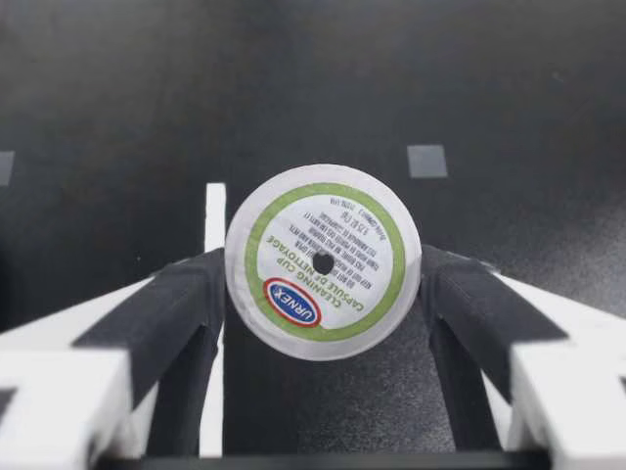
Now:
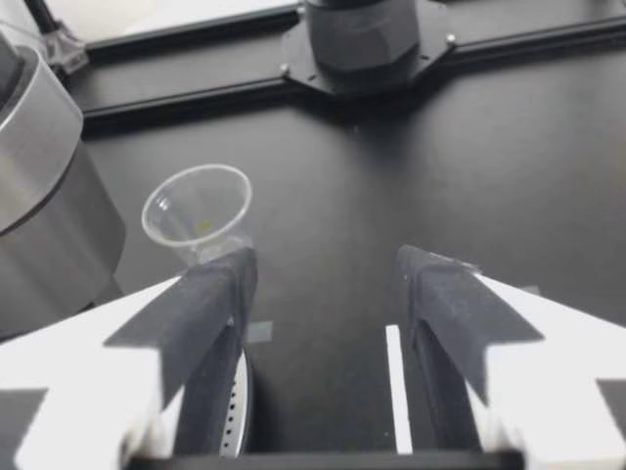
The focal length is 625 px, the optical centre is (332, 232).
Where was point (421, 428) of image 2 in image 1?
[252, 369]
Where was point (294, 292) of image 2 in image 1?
[69, 117]
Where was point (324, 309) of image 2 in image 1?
[116, 154]
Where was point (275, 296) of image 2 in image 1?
[34, 120]
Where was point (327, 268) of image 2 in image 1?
[128, 82]
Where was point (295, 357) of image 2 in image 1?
[59, 233]
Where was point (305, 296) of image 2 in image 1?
[86, 126]
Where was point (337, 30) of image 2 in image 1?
out of view
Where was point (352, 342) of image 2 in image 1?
[157, 214]
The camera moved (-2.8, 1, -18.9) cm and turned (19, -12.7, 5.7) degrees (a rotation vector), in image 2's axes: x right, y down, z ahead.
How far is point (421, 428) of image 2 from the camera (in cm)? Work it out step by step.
Same point in image 1: (252, 369)
Lens distortion: small
Without the rotation = (252, 369) rotated by (-19, 12.7, -5.7) degrees = (418, 614)
Shift in y = 614 - 428 = 186 px
Pixels from centre = 614 - 232 = 382 px
Depth = (focal length · move down - pixels from centre · move ahead) / shift = (625 · 1 - 382 · (-18.9)) / 186 = (625 - (-7219.8)) / 186 = 7844.8 / 186 = 42.2 cm
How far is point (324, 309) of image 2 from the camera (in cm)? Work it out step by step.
Same point in image 1: (116, 154)
Lens distortion: small
Without the rotation = (116, 154) rotated by (-19, 12.7, -5.7) degrees = (265, 377)
Shift in y = 377 - 309 = 68 px
Pixels from centre = 377 - 232 = 145 px
Depth = (focal length · move down - pixels from centre · move ahead) / shift = (625 · 1 - 145 · (-18.9)) / 68 = (625 - (-2740.5)) / 68 = 3365.5 / 68 = 49.5 cm
